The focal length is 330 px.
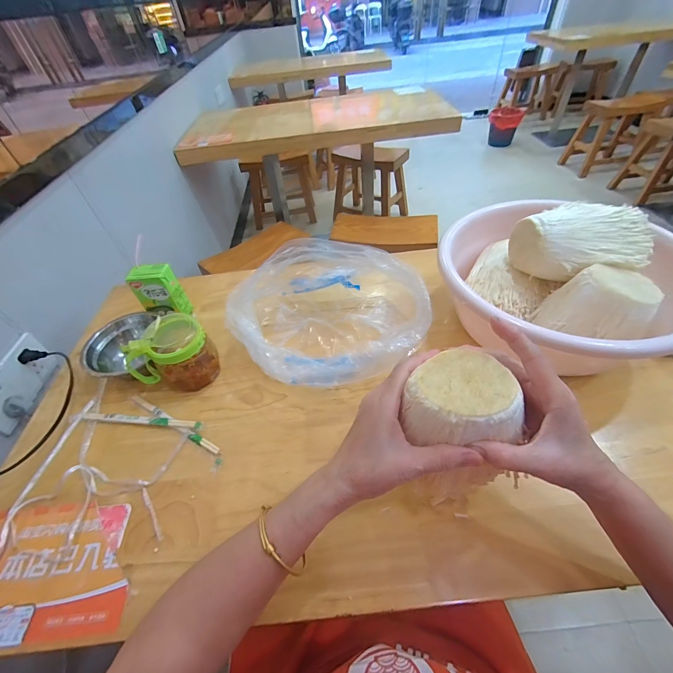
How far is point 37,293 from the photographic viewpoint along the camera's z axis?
65.2 cm

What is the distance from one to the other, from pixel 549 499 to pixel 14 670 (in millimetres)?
839

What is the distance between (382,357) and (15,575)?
0.479m

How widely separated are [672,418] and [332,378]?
1.474 ft

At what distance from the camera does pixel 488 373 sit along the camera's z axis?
0.878 feet

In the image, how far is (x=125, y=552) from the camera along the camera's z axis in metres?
0.364

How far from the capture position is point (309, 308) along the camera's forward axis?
0.609m

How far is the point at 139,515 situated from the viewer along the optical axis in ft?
1.279

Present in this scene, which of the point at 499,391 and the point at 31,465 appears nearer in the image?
the point at 499,391

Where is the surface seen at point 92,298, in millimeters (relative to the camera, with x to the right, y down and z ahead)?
(-595, -92, 794)

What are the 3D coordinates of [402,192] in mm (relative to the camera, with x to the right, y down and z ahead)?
(431, -947, 2146)

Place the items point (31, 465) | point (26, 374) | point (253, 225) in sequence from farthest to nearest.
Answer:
point (253, 225) → point (26, 374) → point (31, 465)

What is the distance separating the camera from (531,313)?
494 mm

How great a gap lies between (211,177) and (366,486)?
1941 mm

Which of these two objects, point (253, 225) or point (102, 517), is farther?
point (253, 225)

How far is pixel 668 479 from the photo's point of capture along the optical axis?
380 millimetres

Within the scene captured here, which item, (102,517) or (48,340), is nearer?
(102,517)

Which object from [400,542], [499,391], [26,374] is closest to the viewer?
[499,391]

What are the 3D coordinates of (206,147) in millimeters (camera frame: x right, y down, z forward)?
(-544, -794, 1368)

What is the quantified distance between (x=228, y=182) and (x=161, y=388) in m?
1.884

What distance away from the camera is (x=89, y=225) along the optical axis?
0.821 meters

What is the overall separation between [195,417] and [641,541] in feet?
1.620

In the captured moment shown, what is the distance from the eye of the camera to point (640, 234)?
0.439 m
